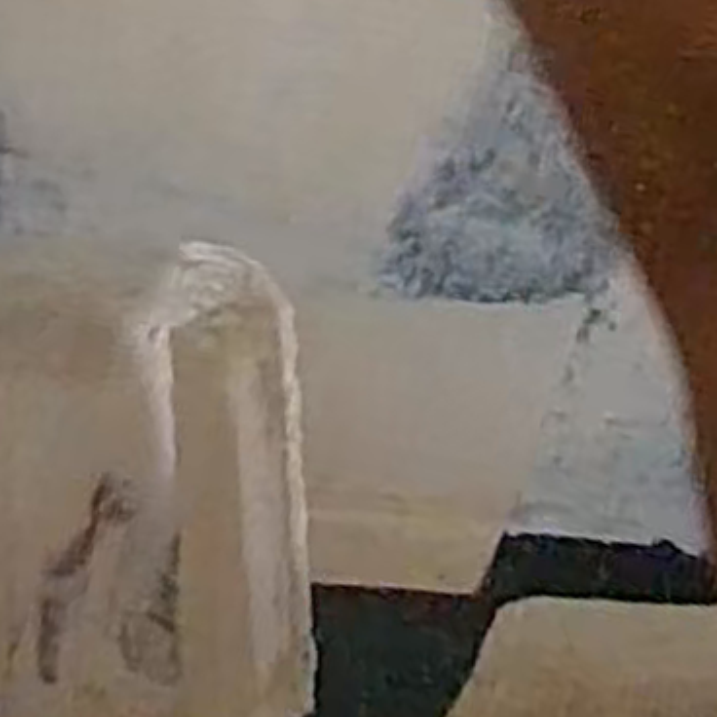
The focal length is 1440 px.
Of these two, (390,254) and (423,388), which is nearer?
(390,254)

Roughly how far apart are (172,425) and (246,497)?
42mm

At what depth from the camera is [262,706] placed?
44.6cm

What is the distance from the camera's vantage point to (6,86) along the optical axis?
2.122ft

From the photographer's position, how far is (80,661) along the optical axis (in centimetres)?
46.3

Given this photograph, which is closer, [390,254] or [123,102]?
[123,102]

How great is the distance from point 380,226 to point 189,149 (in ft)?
0.373

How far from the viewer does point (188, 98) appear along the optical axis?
664 millimetres

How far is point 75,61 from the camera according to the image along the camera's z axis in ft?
2.096

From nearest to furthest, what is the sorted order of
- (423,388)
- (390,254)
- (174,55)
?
(174,55)
(390,254)
(423,388)

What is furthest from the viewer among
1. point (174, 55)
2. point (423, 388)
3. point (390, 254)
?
point (423, 388)

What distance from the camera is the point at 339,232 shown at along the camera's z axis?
75.3 centimetres

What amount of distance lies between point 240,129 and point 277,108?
0.87 inches

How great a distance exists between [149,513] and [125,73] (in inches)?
9.53

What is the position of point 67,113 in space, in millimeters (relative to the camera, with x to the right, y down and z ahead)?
(-138, -116, 668)

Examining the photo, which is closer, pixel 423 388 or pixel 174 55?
pixel 174 55

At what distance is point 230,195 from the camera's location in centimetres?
72.3

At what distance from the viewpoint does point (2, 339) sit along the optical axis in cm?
49.8

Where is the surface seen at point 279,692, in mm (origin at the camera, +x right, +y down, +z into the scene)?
(-24, 101, 446)

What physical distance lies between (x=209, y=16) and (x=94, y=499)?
0.773 ft

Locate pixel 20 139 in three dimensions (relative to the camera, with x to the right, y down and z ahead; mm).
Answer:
(-163, -106, 679)

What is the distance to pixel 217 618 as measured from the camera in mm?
474

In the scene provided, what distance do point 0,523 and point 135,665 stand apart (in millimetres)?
65
